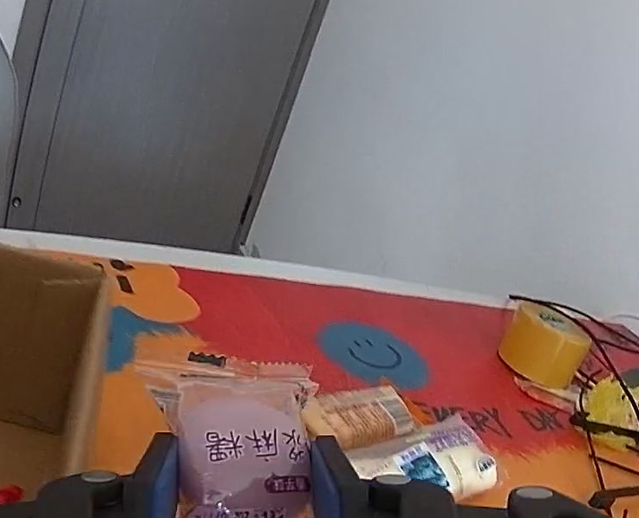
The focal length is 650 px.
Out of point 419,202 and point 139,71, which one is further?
point 139,71

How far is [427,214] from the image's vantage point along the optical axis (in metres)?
1.378

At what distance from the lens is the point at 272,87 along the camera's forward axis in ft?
6.433

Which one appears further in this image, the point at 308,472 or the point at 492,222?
the point at 492,222

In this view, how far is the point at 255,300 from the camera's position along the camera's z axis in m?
0.509

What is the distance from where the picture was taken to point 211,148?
6.500 ft

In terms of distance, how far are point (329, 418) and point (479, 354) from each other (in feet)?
0.825

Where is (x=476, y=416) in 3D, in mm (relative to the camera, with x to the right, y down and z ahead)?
(120, 116, 467)

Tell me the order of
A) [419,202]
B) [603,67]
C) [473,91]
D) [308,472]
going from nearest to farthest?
[308,472]
[603,67]
[473,91]
[419,202]

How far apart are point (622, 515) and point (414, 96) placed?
119.5 centimetres

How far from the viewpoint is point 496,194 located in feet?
3.930

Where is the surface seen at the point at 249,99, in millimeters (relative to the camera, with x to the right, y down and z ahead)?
(-210, -496, 1950)

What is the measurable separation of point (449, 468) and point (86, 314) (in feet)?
0.710

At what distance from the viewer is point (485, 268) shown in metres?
1.204

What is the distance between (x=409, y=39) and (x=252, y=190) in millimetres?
816

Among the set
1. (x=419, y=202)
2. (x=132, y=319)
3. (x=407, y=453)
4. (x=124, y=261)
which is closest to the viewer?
(x=407, y=453)

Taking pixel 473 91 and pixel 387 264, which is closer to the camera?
pixel 473 91

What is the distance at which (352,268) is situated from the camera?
160.6 centimetres

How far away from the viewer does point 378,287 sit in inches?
24.41

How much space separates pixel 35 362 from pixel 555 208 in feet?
3.190

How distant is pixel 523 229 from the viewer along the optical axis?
3.700ft

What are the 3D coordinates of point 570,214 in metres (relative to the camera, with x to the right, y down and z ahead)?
(0.425, -0.078, 1.031)

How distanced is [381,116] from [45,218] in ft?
3.478
